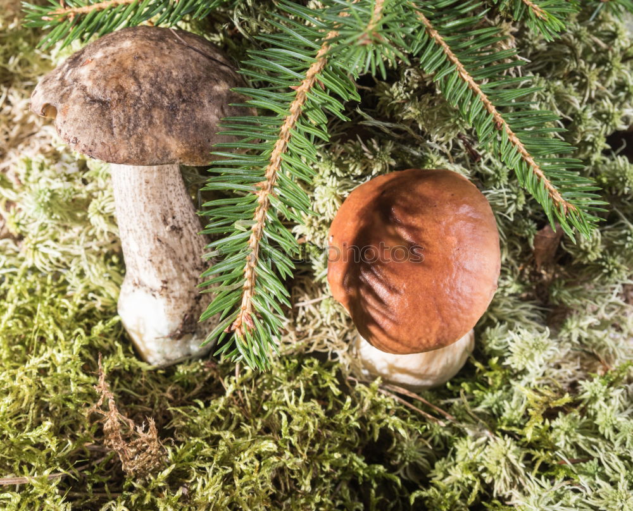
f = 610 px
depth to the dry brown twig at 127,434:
9.2 inches
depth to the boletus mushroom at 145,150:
7.9 inches
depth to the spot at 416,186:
8.7 inches
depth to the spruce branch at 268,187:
7.5 inches
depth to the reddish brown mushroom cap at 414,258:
8.4 inches
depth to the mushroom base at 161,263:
10.0 inches
